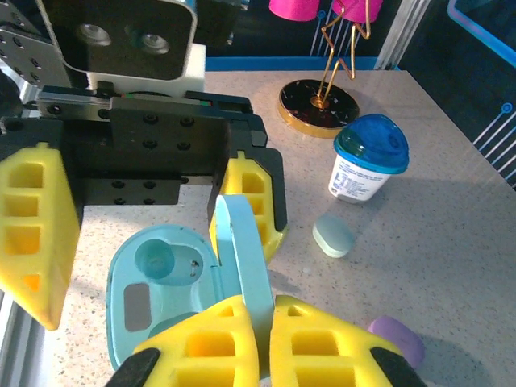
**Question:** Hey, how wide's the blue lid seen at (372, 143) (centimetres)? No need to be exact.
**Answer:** I'd say 9 cm.

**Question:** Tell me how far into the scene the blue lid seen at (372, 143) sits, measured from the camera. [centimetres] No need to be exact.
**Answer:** Estimated at 41 cm.

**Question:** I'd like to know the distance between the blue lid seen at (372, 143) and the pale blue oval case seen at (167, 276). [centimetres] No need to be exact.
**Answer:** That's roughly 37 cm.

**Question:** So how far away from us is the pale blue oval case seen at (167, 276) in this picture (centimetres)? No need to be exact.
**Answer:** About 11 cm.

